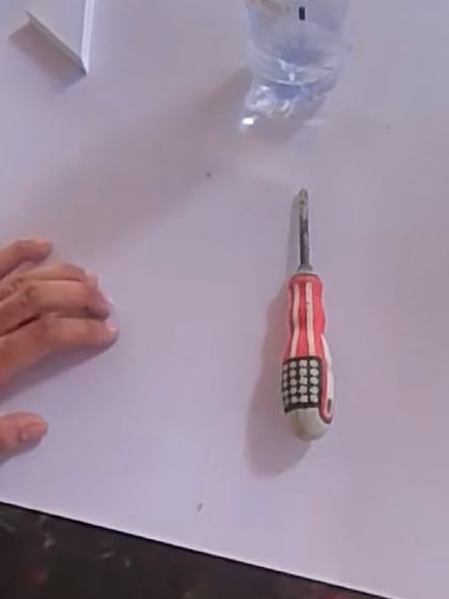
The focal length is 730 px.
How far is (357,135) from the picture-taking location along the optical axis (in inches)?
22.87

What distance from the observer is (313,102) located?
0.578 m

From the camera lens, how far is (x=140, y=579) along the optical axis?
1.170m

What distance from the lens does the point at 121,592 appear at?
1170 mm

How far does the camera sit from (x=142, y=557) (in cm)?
117.3

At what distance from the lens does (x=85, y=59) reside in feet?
1.996

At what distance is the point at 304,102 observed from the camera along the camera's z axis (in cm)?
57.7

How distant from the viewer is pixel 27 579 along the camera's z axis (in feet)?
3.929

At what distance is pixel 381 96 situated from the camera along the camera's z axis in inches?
23.02

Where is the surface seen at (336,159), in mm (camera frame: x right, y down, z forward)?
(90, -111, 576)
